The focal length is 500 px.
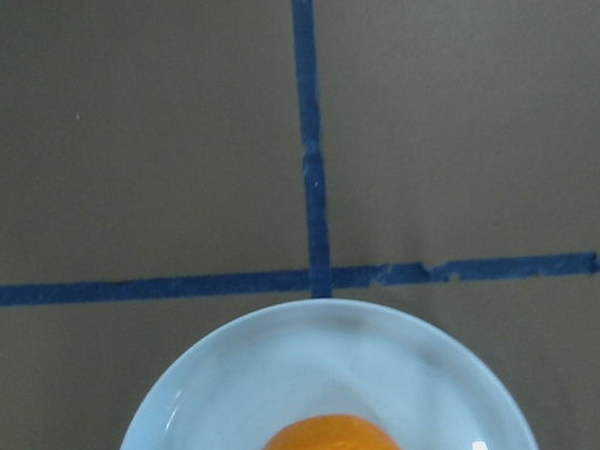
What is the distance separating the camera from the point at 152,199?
24.0 centimetres

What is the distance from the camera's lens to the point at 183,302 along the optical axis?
237mm

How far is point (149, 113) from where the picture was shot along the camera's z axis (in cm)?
24.3

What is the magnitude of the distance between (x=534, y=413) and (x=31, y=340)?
237 millimetres

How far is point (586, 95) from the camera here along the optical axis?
0.234m

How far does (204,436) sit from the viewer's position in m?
0.228

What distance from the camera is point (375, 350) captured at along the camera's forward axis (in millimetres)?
224

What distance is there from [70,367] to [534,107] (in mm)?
250

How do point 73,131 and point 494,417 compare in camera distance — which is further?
point 73,131

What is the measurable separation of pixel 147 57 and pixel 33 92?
0.058m

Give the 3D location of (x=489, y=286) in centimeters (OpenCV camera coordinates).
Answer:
(8.7, 2.8, 23.1)

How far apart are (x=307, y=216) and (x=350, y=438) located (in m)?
0.098

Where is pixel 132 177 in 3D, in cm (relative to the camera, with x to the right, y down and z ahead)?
(-8.0, -2.3, 24.1)

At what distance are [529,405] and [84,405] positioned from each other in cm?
20.7

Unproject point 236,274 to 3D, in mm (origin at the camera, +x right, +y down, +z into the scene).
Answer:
(-30, 23, 237)

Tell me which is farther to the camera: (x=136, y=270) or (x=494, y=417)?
(x=136, y=270)

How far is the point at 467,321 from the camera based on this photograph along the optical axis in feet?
0.756

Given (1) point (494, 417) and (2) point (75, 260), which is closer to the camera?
(1) point (494, 417)

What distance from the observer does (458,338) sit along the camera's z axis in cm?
23.0

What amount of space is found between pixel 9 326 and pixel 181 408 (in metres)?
0.093

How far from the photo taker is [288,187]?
0.238 meters
